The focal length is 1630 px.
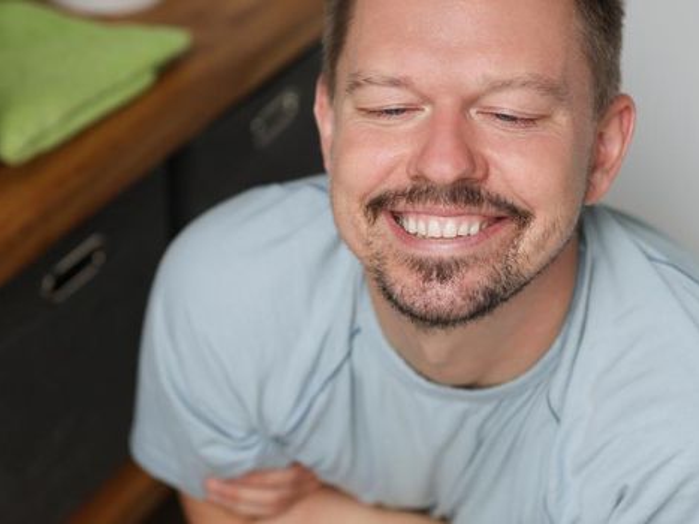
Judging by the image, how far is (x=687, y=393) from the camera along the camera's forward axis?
52.0 inches

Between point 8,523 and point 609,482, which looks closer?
point 609,482

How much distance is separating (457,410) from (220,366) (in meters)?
0.23

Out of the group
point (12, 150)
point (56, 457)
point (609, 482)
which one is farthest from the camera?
point (56, 457)

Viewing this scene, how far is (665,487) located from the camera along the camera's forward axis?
4.33 feet

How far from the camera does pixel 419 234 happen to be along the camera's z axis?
4.26 ft

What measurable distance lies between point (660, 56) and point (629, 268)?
275 mm

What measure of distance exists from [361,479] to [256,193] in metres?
0.29

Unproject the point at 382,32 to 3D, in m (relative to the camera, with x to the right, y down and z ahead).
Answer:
(0.03, -0.18, 1.27)

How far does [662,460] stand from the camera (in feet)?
4.35

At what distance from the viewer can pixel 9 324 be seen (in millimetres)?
1688

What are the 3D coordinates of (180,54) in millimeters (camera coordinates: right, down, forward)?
(-187, -230, 1803)

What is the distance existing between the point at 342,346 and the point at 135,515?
71cm

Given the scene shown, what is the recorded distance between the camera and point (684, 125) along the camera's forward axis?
5.17 ft

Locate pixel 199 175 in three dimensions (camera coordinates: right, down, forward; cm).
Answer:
(-18, -10, 192)

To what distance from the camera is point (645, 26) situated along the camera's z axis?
1568 mm

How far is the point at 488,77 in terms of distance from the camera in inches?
49.0

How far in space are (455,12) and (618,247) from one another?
0.28m

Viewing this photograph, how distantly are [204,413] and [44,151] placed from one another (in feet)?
1.05

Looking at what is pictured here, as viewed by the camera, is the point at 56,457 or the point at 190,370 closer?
the point at 190,370

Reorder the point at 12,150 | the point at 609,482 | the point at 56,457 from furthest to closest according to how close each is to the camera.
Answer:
1. the point at 56,457
2. the point at 12,150
3. the point at 609,482

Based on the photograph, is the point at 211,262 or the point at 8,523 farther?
the point at 8,523

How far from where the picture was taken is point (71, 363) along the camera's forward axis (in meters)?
1.83
